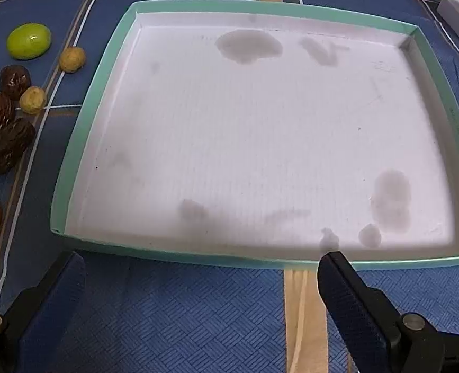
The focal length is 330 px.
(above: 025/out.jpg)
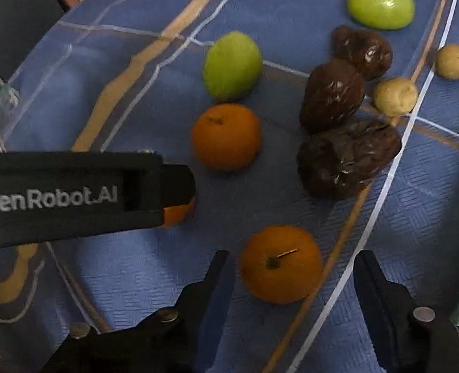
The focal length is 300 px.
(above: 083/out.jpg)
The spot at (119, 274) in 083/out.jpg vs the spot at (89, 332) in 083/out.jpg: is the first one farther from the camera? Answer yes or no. Yes.
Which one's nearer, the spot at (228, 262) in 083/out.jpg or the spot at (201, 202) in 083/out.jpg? The spot at (228, 262) in 083/out.jpg.
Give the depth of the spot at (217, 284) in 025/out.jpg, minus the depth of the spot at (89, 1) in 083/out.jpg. -0.266 m.
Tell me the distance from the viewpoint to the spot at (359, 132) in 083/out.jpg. 0.133 m.
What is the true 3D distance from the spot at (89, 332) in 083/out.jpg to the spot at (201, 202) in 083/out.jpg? 0.107 m.
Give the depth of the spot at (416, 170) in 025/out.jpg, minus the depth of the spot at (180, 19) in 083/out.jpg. -0.049 m.
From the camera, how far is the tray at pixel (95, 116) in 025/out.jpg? 0.223 m.
